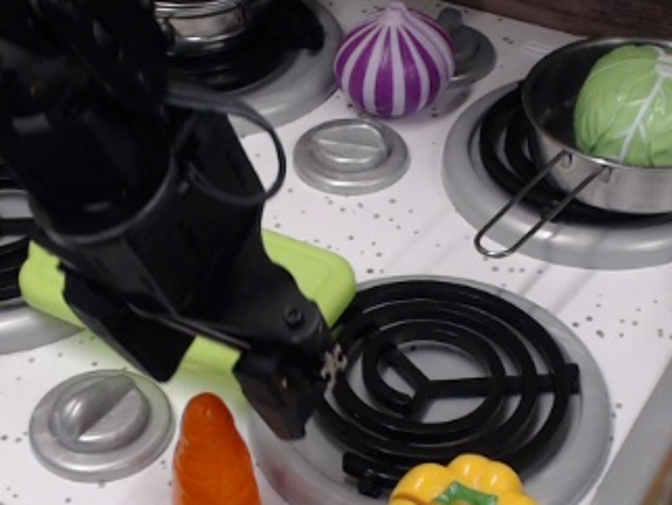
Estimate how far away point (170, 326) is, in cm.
41.7
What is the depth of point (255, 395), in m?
0.368
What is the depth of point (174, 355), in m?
0.425
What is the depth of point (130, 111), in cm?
29.3
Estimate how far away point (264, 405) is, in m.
0.374
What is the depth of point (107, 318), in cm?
38.8
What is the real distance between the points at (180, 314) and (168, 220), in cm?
3.2
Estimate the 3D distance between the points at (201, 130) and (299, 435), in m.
0.105
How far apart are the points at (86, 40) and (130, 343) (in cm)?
14.5
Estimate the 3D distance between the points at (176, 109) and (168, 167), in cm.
2.1
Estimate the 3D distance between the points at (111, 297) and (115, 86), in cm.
11.2
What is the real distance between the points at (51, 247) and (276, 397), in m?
0.083
